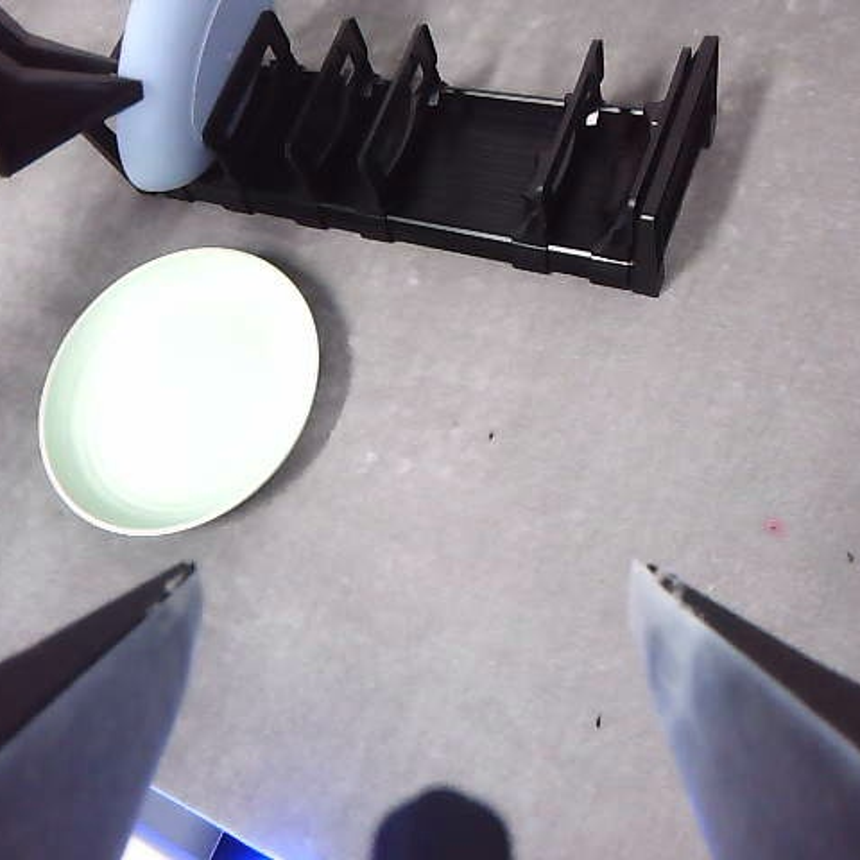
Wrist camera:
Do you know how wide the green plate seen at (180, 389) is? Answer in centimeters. Around 20.3 centimeters.
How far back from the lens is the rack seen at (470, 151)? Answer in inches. Around 21.3 inches.
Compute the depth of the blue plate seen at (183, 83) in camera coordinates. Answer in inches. Around 18.6 inches.
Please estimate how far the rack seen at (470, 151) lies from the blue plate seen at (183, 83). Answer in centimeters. Around 18.4 centimeters.
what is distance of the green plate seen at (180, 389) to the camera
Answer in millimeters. Around 551 millimeters.
